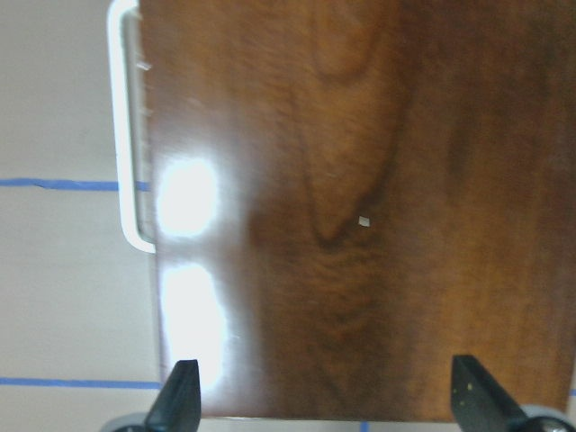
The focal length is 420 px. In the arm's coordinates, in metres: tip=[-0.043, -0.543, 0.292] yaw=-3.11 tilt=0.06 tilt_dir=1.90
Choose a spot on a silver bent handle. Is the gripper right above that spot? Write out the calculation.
Silver bent handle: at (117, 62)
Where the gripper would land: (309, 290)
Error right in the image ≈ -0.133 m
Error up in the image ≈ 0.146 m
Image right, in the arm's axes = (cos(yaw), sin(yaw)) = (cos(-3.11), sin(-3.11)) = (-1.000, -0.032)
Image up, in the arm's axes = (-sin(yaw), cos(yaw)) = (0.032, -1.000)
Move = error right × image right + error up × image up = -0.133 × (-1.000, -0.032) + 0.146 × (0.032, -1.000) = (0.138, -0.142) m
Goal = tip + move = (-0.043, -0.543) + (0.138, -0.142) = (0.095, -0.685) m
Distance to move = √(0.138² + (-0.142)²) = 0.198 m
Lined up (within 0.02 m)? 0.198 ≥ 0.02, so no
